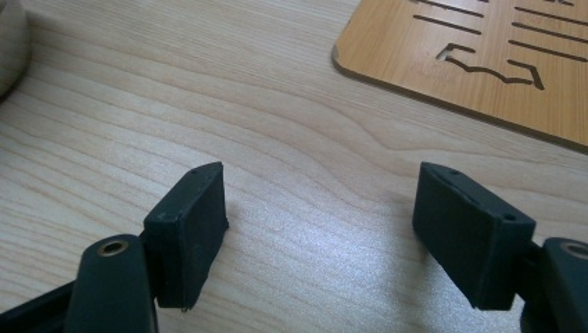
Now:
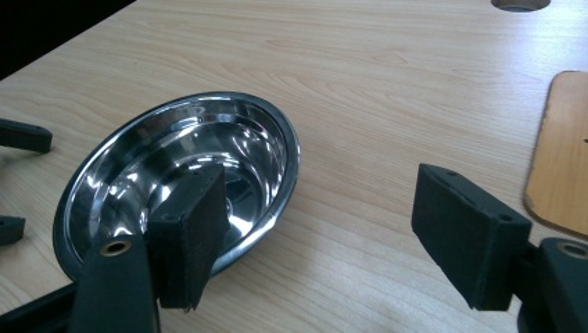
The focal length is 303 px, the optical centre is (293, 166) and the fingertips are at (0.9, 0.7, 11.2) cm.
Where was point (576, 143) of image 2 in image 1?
[396, 1]
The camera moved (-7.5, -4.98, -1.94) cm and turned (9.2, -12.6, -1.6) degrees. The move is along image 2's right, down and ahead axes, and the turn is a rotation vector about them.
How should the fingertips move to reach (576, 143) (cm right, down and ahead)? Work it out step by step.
Same point in image 1: (396, 1)
Lens distortion: small
Corrected for the turn = (396, 1) rotated by (-9.2, 12.6, 1.6) degrees = (471, 50)
Parallax in x = 471 - 576 = -105 px
Pixels from centre = 471 - 293 = 178 px
Depth = (focal length × move right - pixels from centre × move ahead) / parallax = (303 × (-7.5) - 178 × (-1.94)) / (-105) = (-2272.5 - (-345.32)) / (-105) = -1927.18 / (-105) = 18.4 cm
Right of the camera ≈ 17.4 cm
Down from the camera ≈ -1.4 cm
Offset = (right, down, depth) - fingertips = (17.4, -1.4, 18.4) - (0.9, 0.7, 11.2) = (16.5, -2.1, 7.2) cm
If I closed now, would that point be between the fingertips? no
